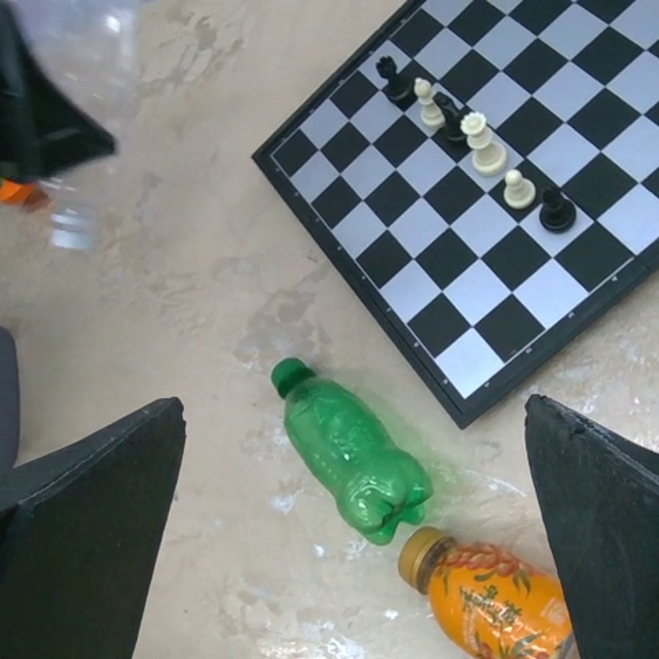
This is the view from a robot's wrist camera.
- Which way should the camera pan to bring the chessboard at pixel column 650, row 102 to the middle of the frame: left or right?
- Right.
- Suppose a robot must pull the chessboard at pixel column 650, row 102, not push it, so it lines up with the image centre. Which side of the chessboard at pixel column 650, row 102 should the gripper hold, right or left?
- Left.
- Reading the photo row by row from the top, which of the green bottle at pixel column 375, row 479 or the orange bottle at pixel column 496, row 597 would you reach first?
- The green bottle.
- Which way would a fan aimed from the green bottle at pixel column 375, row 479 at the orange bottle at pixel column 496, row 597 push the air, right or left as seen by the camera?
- Right.
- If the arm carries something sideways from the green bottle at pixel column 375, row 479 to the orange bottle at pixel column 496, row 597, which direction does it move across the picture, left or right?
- Right.
